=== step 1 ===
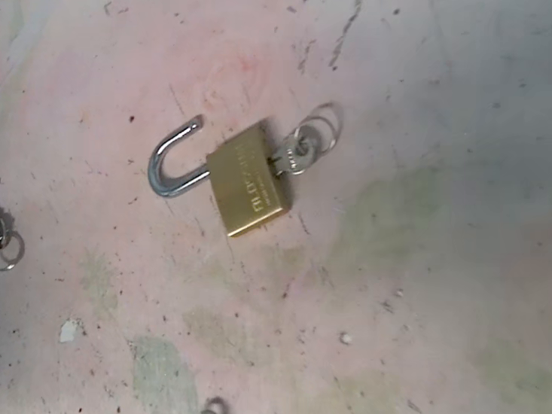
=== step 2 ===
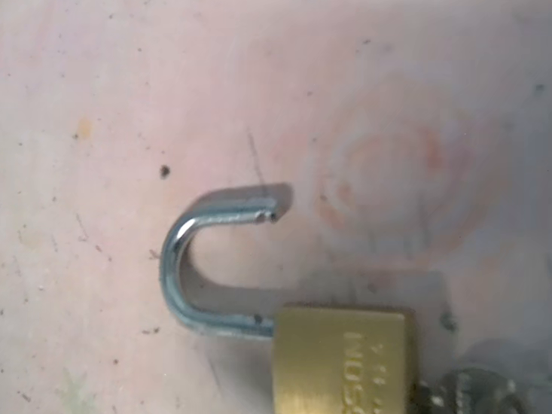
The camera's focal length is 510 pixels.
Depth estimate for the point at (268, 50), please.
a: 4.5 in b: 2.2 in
a

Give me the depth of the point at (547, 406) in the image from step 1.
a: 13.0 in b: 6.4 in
b

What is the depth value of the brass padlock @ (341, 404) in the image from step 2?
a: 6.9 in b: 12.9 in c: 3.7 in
c

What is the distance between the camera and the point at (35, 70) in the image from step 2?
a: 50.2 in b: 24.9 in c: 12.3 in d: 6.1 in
d

